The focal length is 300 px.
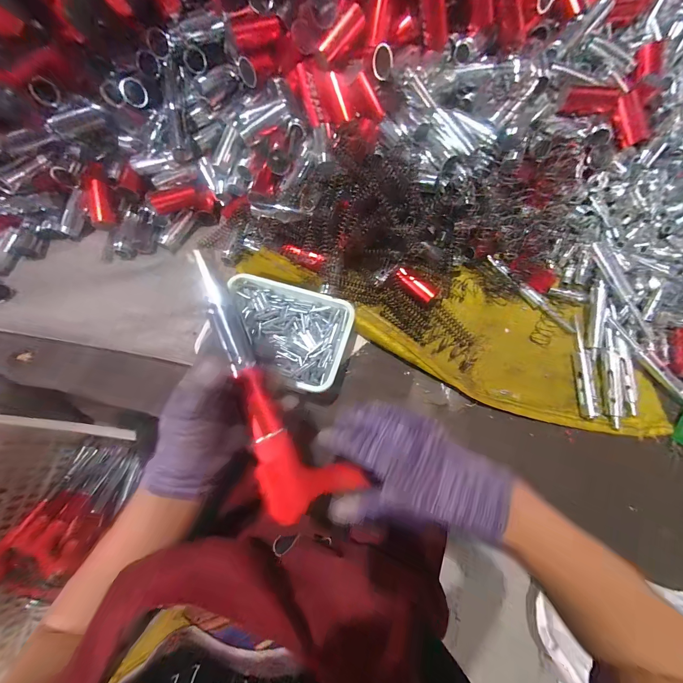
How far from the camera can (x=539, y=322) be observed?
416 mm

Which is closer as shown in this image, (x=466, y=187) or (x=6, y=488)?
(x=466, y=187)

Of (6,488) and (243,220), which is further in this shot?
(6,488)

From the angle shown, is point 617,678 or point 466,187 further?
point 466,187

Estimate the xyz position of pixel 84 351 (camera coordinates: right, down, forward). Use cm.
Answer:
(-33.6, 1.3, 38.9)

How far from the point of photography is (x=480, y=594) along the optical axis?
2.523ft

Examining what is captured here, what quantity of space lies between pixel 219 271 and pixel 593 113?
56.4cm

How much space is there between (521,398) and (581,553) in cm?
17.1

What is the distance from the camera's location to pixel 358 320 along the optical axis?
39.6 centimetres

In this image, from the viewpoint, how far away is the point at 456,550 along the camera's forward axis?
817 mm

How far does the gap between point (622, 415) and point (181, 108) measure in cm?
70.6

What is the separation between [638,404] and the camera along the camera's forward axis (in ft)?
1.271

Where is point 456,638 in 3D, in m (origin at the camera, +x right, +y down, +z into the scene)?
(0.288, 0.743, 0.741)

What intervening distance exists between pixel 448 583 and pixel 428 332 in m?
0.775

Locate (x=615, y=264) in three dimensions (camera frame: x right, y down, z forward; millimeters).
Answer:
(362, -102, 391)

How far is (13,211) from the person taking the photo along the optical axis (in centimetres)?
42.7

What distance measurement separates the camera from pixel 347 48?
13.71 inches

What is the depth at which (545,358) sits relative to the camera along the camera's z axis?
401 millimetres

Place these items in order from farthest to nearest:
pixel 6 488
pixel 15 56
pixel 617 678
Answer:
1. pixel 6 488
2. pixel 15 56
3. pixel 617 678

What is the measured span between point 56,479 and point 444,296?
1.058m

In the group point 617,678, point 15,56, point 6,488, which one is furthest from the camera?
point 6,488

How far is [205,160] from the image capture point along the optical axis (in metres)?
0.436

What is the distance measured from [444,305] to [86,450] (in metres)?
0.998
